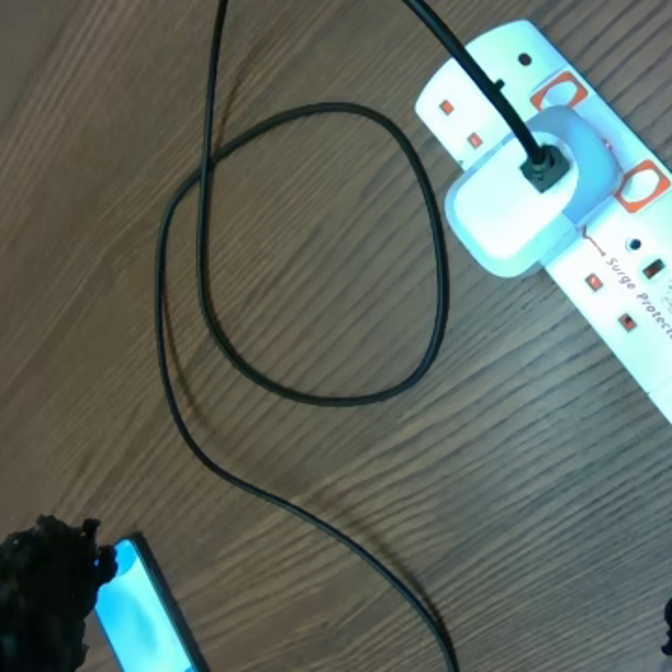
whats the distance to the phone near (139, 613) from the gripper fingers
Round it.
About 42 cm

